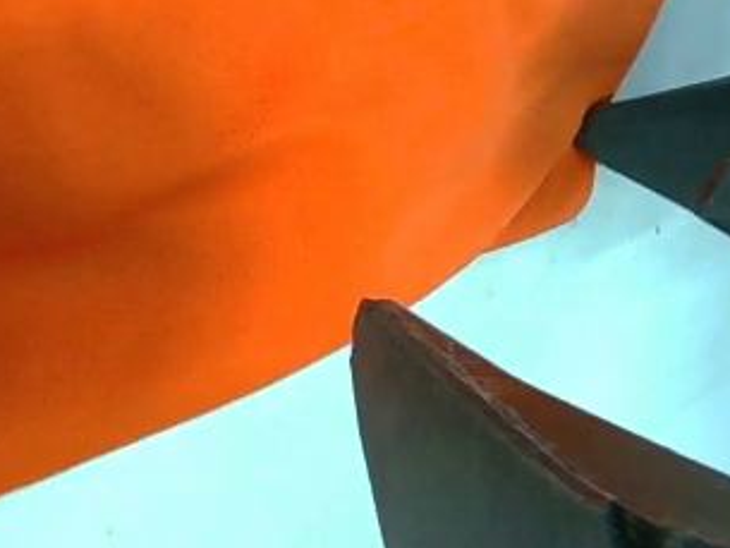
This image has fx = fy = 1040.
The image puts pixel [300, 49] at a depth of 21 cm.
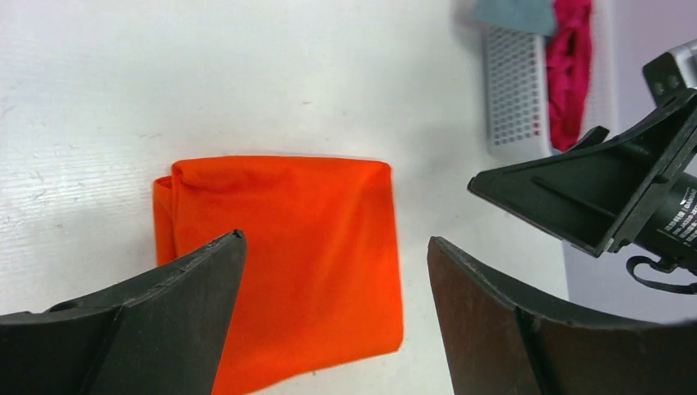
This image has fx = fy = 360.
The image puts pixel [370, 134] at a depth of 42 cm.
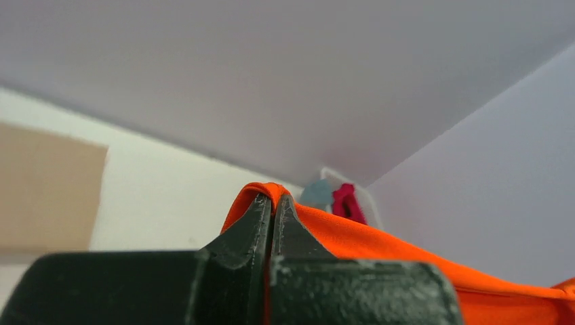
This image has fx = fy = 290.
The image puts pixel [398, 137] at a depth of 94 cm.
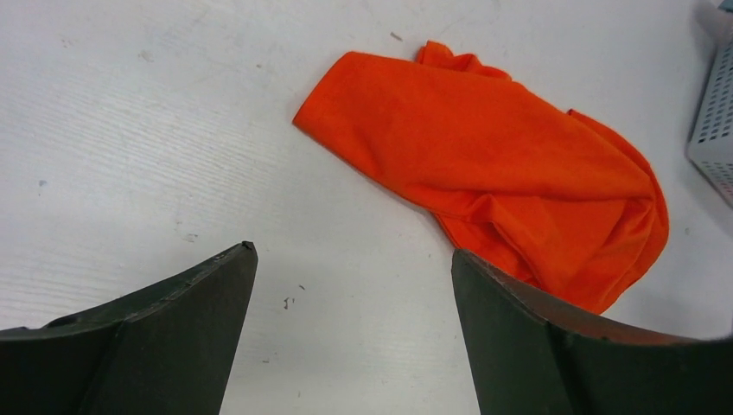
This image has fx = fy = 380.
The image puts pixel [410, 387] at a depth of 33 cm.
